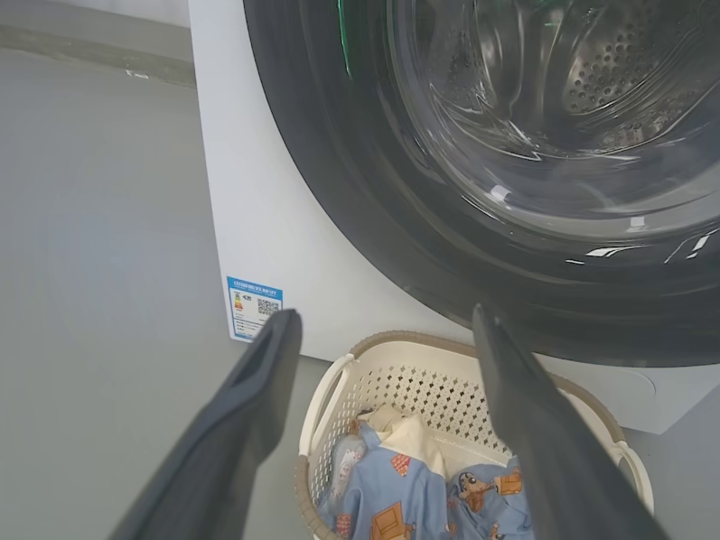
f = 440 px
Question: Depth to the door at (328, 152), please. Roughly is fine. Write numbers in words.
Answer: Three hundred fifty-four millimetres

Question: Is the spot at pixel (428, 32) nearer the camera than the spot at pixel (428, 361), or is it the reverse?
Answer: The spot at pixel (428, 32)

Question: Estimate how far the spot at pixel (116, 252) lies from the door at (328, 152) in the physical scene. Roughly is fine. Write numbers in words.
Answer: Five hundred three millimetres

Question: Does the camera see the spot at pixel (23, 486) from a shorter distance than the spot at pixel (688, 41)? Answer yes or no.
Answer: No

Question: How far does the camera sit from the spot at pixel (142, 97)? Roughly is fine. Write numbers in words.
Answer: One thousand one hundred thirteen millimetres

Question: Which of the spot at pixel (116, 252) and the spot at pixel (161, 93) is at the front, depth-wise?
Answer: The spot at pixel (116, 252)

